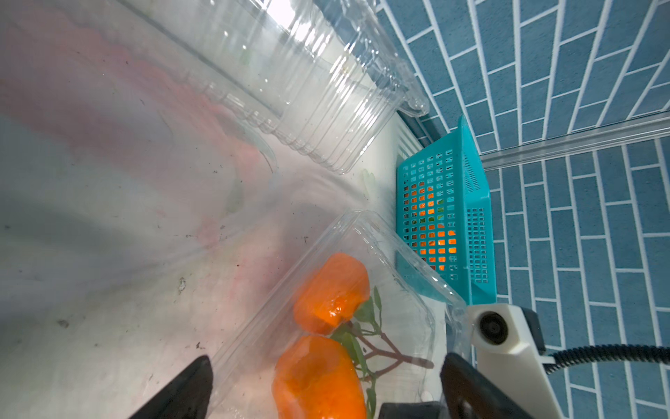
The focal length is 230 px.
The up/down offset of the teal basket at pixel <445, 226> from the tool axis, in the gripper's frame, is 5.6 centimetres down.
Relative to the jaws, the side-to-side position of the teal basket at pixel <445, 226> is 15.6 centimetres right.
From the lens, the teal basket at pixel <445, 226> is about 31.1 centimetres away.
